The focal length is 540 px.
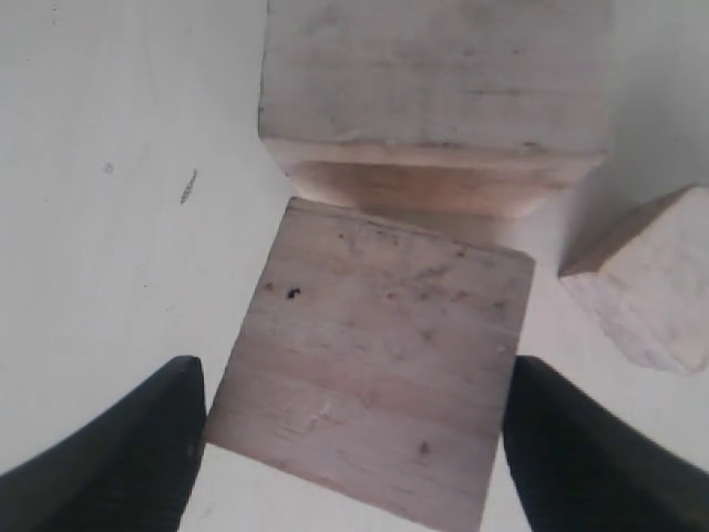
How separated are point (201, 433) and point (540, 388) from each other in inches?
2.73

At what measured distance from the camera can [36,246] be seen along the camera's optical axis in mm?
209

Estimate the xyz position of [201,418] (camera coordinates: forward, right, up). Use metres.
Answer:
(0.114, -0.031, -0.036)

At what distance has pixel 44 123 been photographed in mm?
216

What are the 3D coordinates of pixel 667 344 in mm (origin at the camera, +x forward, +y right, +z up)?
(151, 86, -27)

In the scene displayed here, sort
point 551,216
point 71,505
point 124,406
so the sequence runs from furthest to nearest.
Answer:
point 551,216, point 124,406, point 71,505

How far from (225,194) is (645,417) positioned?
166 mm

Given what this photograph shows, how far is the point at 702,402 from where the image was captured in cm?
18.3

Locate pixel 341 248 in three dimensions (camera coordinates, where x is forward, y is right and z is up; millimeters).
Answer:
(117, -2, -1)

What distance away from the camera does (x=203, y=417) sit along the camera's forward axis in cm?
11.7

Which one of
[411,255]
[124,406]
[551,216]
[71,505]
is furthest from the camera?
[551,216]

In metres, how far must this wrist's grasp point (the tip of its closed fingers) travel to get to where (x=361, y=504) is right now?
0.09

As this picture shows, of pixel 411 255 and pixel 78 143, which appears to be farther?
pixel 78 143

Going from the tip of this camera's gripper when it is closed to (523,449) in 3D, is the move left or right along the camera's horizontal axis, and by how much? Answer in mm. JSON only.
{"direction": "right", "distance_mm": 34}

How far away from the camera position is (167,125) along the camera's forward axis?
21.1 centimetres

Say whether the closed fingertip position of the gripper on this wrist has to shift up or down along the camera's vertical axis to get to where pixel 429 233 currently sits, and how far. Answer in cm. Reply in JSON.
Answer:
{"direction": "up", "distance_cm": 3.4}

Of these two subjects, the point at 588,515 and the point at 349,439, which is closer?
the point at 588,515

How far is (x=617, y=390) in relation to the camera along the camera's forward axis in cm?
18.6

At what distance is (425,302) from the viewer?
0.370 feet

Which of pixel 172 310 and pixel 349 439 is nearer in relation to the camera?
pixel 349 439

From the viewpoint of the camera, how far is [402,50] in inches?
4.79

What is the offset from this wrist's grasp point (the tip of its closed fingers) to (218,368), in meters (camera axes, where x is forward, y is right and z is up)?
(0.076, -0.048, -0.013)

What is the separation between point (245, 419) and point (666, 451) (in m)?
0.07

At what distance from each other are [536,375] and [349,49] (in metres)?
0.08

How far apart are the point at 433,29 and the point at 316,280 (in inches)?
2.42

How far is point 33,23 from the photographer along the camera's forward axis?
0.730 ft
